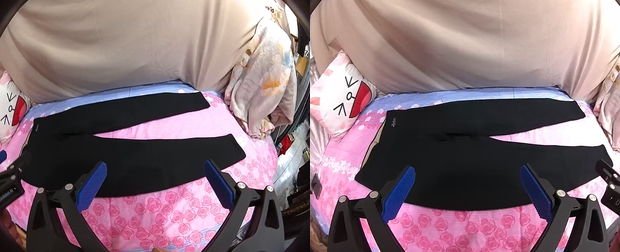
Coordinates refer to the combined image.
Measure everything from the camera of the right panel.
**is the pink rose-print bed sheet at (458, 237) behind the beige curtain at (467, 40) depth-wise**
No.

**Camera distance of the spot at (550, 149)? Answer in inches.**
13.7 in.

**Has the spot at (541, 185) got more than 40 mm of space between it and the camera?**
Yes.

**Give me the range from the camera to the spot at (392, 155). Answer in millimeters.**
352 mm.

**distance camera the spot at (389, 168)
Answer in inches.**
12.8 in.

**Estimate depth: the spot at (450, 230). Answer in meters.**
0.229 m.

